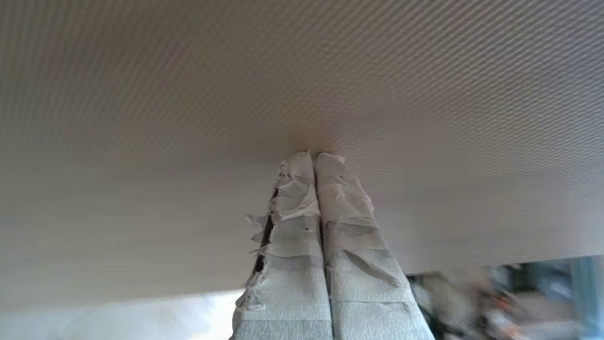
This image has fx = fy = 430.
Prompt: Depth reading at the spot at <196, 312>? (Unit: metres) A rough figure will do. Reply in plain English.
Response: The depth of the spot at <196, 312> is 1.3 m.

Prompt: At what distance from the camera does the spot at <214, 335> appear? (Unit: metres) A rough figure will do. Reply in plain English.
Response: Seen from the camera, the spot at <214, 335> lies at a depth of 1.4 m.

Prompt: the spot at <154, 335> or the spot at <210, 336> nearer to camera
Reply in plain English.
Response: Between the spot at <154, 335> and the spot at <210, 336>, the one more in the foreground is the spot at <154, 335>.

Prompt: How far does the camera sit from the spot at <133, 335>? (Unit: metres) A rough figure will do. Reply in plain English.
Response: The spot at <133, 335> has a depth from the camera of 1.0 m.

Prompt: Less than 2.8 m from the camera: is that where the spot at <180, 335> is?
Response: Yes

Prompt: Can you measure the spot at <196, 312> to the spot at <180, 335>? (Unit: metres) A rough figure will do. Reply in plain English.
Response: The spot at <196, 312> and the spot at <180, 335> are 0.1 m apart.

